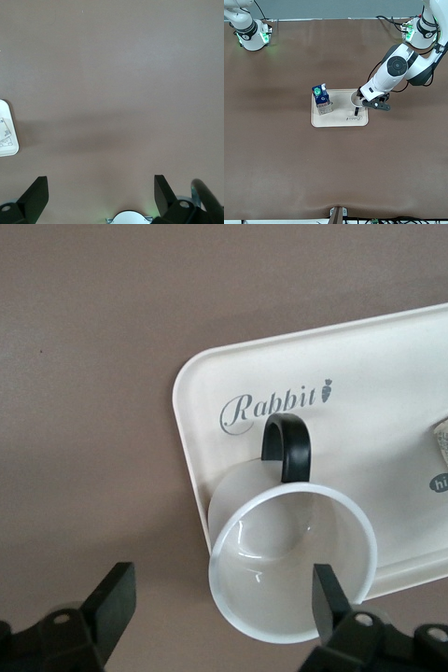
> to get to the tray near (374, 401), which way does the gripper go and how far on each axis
Right: 10.9 cm / up: 9.0 cm / forward: 12.1 cm.
